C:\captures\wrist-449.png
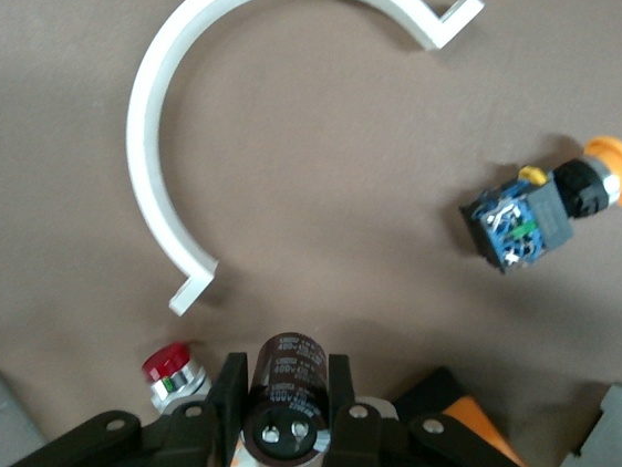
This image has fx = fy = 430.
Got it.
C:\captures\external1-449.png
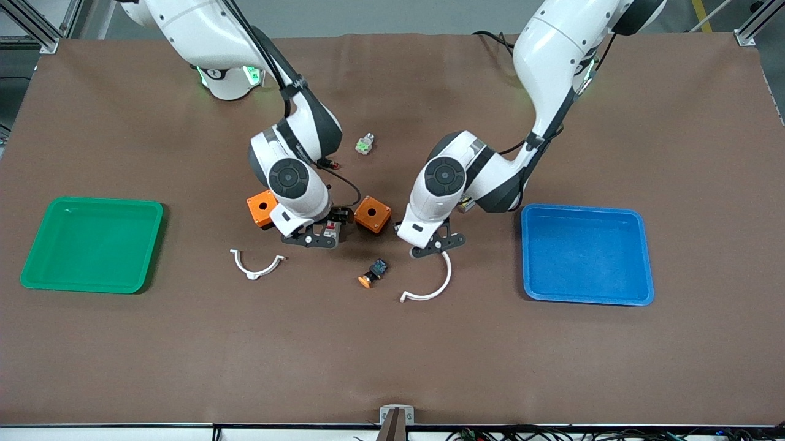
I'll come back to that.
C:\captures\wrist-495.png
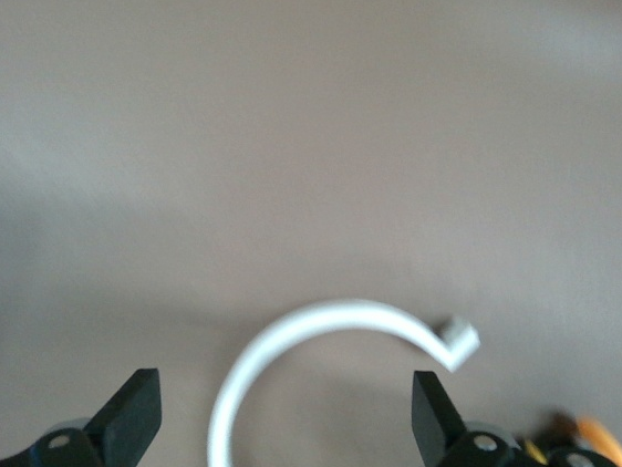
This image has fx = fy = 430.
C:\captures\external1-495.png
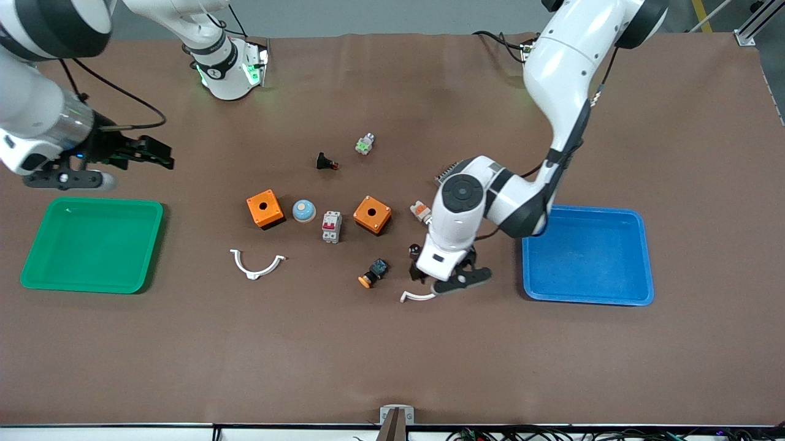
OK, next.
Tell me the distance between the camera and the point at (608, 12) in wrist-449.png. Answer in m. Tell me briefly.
Around 0.206 m.
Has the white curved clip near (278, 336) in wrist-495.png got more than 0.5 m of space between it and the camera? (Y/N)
N
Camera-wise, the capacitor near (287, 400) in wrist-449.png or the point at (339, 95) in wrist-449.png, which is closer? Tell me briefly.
The capacitor near (287, 400) in wrist-449.png.
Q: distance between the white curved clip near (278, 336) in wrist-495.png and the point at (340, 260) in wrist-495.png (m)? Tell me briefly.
roughly 0.061 m
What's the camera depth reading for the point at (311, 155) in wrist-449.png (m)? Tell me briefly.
I'd say 0.213 m.
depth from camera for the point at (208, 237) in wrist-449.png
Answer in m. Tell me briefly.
I'd say 0.219 m.
